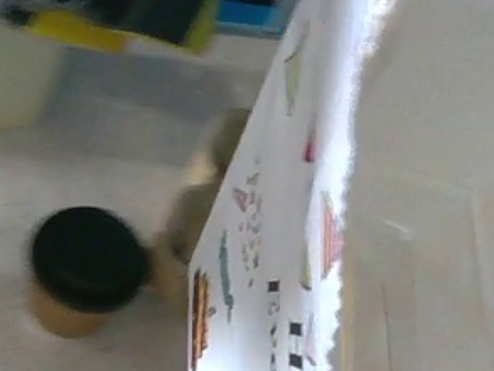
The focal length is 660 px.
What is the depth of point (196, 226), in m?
0.59
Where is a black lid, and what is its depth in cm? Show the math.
Position in the image: (88, 260)
Edges: (44, 221), (132, 297)
Span in pixels = sqrt((132 - 44)^2 + (297 - 221)^2) = 116 px
Actual span: about 8.5 cm
Distance = focal length * actual span / span in pixels = 660 * 8.5 / 116 = 48.4 cm
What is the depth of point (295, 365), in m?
0.16
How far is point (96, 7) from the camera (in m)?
0.31
